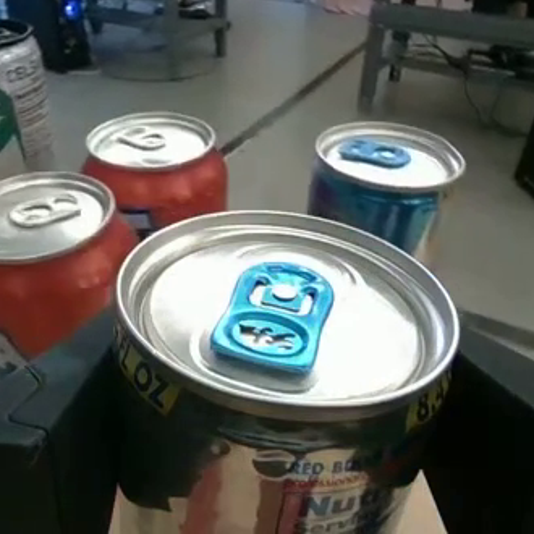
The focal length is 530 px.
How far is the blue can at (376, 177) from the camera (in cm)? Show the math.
Physical size ≈ 4.4 cm
Edges: (318, 155), (440, 202)
Size in the image = √((440 - 318)² + (202 - 155)²) = 131 px
Depth = focal length · physical size / size in the image = 530 · 4.4 / 131 = 17.8 cm
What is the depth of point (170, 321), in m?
0.076
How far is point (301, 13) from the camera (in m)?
4.475
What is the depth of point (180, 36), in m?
3.311
